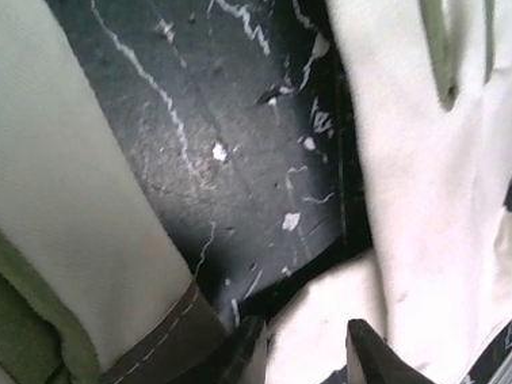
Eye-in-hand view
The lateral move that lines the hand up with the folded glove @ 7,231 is 6 centimetres left.
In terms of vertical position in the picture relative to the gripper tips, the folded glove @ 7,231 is further up.
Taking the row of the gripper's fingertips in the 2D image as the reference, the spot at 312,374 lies below it.
